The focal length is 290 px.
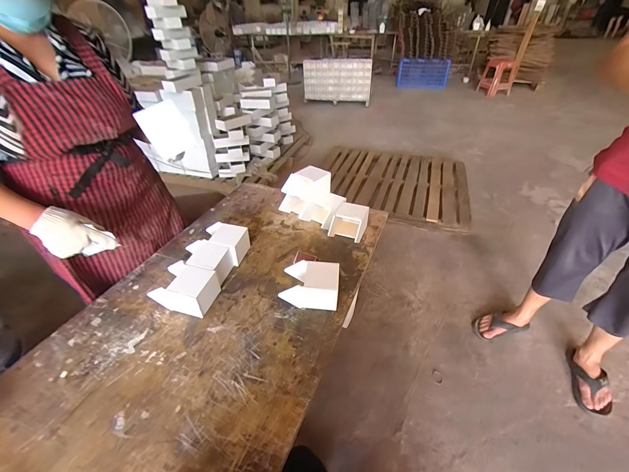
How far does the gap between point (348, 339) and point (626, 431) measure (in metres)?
1.046

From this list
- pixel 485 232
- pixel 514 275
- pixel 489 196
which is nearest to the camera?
pixel 514 275

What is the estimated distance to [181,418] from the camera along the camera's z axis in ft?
1.892

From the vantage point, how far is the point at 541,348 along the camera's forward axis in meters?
1.342

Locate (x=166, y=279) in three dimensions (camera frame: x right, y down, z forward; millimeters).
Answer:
(-449, 133, 888)

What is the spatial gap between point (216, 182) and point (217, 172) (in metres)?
0.085

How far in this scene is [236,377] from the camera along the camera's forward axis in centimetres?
64.3

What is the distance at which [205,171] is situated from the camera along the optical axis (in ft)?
7.859

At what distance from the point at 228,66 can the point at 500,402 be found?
2.761 metres

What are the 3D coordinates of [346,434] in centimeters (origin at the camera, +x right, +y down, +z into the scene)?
(11.9, 72.7, 107.5)

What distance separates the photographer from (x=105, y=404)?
0.597 metres

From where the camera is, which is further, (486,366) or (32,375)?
(486,366)

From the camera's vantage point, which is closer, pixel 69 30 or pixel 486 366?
pixel 69 30

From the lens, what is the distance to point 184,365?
667mm

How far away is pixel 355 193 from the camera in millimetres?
2299

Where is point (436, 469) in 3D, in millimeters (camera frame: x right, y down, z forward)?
(409, 783, 980)

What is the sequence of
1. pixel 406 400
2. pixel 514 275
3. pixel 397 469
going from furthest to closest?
pixel 514 275 → pixel 406 400 → pixel 397 469

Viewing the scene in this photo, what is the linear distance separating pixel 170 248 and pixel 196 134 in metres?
1.359

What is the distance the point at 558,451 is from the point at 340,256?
101.8cm

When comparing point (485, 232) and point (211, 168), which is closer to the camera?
point (485, 232)

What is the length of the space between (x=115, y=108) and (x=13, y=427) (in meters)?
0.699

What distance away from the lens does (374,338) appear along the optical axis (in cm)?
140.6

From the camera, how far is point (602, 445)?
3.361 feet
